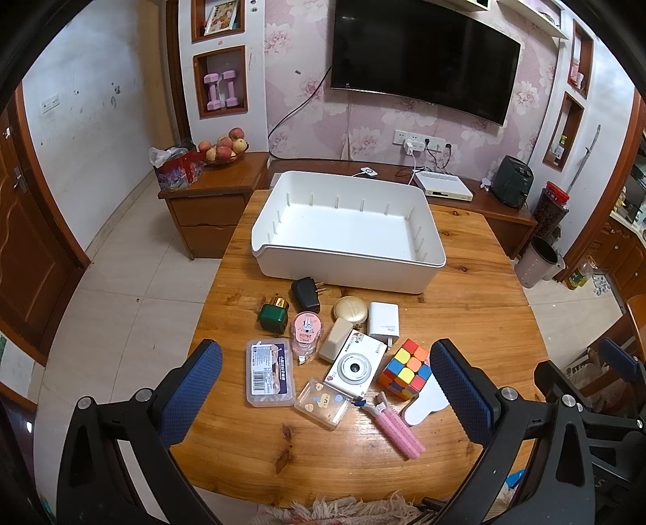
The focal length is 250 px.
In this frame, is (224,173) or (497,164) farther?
(497,164)

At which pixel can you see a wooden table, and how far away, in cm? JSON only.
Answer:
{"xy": [464, 307], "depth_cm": 39.5}

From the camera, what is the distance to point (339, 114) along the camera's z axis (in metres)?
1.15

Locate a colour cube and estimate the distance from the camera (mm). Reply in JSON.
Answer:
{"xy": [405, 368], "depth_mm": 270}

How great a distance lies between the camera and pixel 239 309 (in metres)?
0.37

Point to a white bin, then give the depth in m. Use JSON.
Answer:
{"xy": [347, 230], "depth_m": 0.511}

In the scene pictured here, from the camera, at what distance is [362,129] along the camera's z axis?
47.83 inches

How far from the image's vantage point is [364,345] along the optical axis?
32.5cm

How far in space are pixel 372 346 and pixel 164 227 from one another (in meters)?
1.71

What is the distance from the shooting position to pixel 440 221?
22.11 inches

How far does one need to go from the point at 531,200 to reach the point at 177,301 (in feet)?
7.89

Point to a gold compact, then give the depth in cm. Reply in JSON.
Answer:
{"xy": [350, 309], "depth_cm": 36.5}

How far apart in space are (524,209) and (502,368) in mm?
1516

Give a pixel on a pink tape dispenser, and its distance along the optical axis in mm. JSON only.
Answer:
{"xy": [307, 331], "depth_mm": 339}

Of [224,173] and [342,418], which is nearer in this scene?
[342,418]

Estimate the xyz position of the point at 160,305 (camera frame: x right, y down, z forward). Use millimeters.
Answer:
(-848, 188, 1082)

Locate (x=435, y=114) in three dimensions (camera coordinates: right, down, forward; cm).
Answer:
(63.5, -87.9, 110.1)

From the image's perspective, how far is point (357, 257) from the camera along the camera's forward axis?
0.35m

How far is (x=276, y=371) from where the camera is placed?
0.928ft

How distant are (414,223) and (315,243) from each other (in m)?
0.22

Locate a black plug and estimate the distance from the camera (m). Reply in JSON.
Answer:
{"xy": [306, 294], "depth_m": 0.373}

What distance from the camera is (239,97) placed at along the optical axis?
1006mm

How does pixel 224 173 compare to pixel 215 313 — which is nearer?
pixel 215 313
